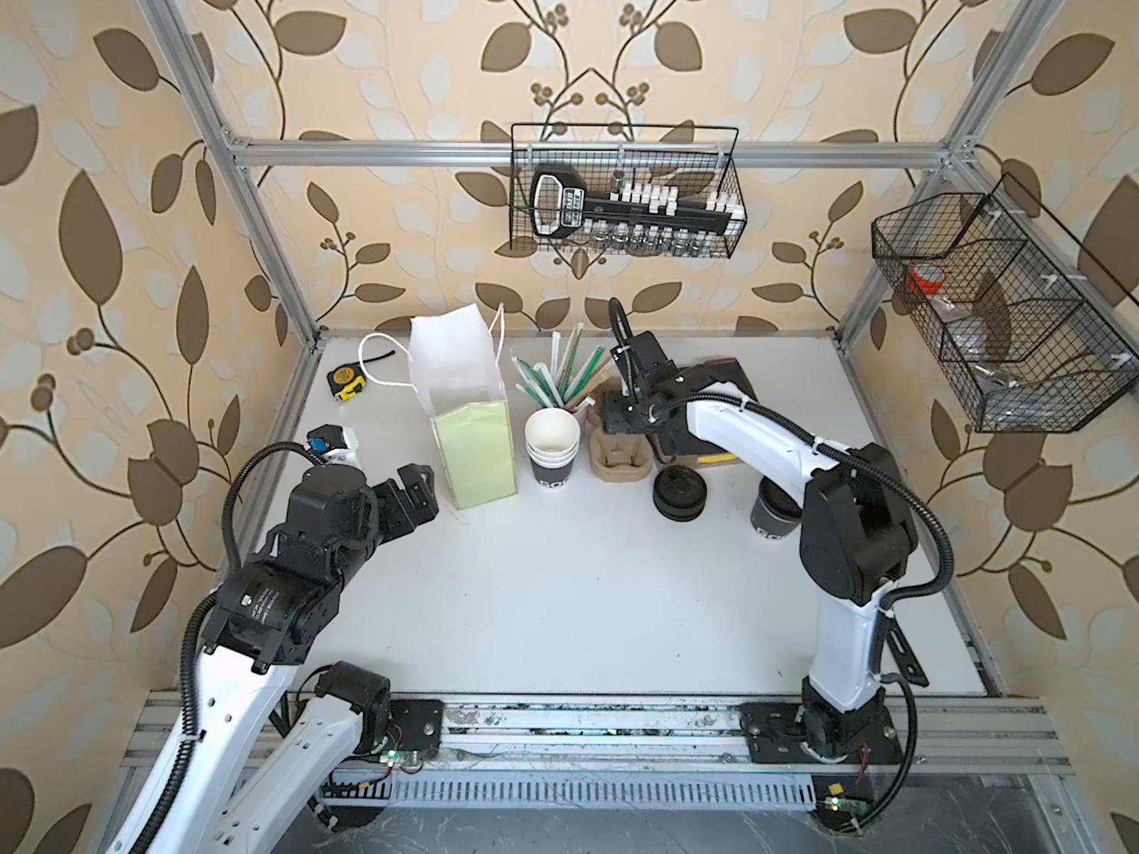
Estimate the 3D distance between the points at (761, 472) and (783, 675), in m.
0.40
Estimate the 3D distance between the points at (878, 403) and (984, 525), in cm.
34.1
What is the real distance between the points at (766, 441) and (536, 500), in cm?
48.7
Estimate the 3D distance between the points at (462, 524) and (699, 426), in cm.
47.8
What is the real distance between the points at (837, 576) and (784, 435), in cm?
14.0
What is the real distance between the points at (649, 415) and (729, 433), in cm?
10.7
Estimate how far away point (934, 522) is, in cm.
45.8
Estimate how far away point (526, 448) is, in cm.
91.4
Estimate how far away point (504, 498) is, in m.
0.98
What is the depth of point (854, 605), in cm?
53.8
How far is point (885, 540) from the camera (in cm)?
52.7
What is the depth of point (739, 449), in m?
0.61
